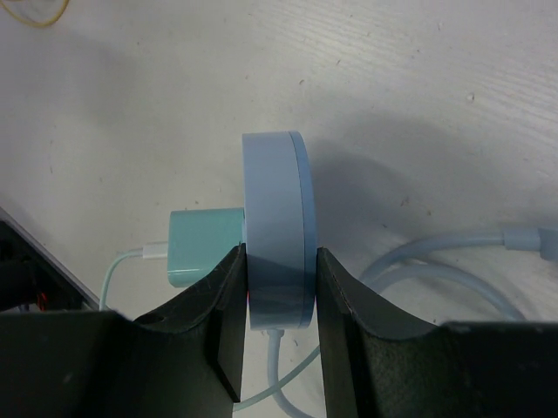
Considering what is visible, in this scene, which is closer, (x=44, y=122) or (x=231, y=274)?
(x=231, y=274)

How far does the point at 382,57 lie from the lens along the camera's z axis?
0.20 meters

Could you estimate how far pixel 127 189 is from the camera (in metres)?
0.34

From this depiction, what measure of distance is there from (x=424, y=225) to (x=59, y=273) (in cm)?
44.3

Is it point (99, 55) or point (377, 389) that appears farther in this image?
point (99, 55)

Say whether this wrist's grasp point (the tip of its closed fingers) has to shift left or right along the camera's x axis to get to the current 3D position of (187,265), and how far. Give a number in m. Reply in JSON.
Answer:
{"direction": "left", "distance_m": 0.050}

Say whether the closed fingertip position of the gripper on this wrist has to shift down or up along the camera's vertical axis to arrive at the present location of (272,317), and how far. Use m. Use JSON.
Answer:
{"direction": "down", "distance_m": 0.025}

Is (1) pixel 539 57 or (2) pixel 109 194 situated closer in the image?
(1) pixel 539 57

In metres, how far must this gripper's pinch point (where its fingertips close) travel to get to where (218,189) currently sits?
0.14

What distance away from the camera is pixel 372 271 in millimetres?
225

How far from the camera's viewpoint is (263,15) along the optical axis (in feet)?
0.74

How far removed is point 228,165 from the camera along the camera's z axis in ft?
0.88

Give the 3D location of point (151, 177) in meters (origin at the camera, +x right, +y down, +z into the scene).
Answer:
(-0.124, -0.034, 0.315)

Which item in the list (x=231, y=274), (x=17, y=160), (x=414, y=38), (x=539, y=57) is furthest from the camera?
(x=17, y=160)

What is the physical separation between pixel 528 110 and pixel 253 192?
0.470 feet

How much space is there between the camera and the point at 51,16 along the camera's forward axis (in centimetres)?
34.3

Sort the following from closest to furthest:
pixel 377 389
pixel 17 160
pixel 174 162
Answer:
pixel 377 389 → pixel 174 162 → pixel 17 160

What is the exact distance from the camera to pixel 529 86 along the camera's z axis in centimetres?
16.5

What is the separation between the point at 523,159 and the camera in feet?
0.56

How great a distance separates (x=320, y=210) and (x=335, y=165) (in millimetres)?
32

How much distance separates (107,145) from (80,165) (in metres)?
0.06

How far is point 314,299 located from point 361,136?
0.12 metres

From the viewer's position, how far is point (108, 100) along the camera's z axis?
32.4cm

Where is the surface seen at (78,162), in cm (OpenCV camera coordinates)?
(-22.5, -5.7, 37.0)

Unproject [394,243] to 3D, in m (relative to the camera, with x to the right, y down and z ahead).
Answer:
(0.068, 0.018, 0.214)

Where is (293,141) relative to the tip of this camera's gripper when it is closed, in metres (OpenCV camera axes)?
(0.005, -0.050, 0.000)

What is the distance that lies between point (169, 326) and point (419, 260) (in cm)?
17.7
